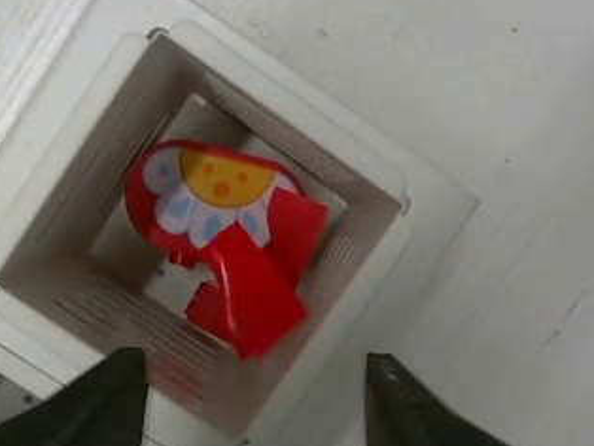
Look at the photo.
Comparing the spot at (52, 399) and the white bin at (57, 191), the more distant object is the white bin at (57, 191).
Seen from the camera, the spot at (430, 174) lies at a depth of 18.7 cm.
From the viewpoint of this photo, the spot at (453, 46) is 31.6 cm away.
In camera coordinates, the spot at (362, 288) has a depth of 18.6 cm.
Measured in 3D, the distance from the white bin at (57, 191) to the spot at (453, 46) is 19.2 cm.
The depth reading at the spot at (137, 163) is 25.3 cm.
